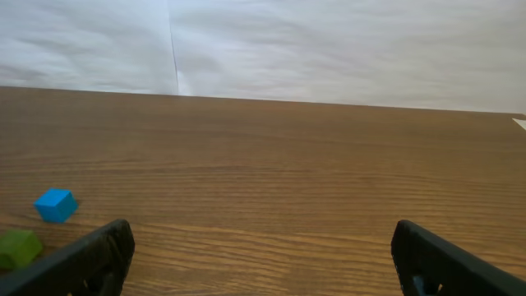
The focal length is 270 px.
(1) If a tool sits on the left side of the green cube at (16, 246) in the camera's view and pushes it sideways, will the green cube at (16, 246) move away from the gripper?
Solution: no
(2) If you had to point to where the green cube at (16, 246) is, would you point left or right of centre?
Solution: left
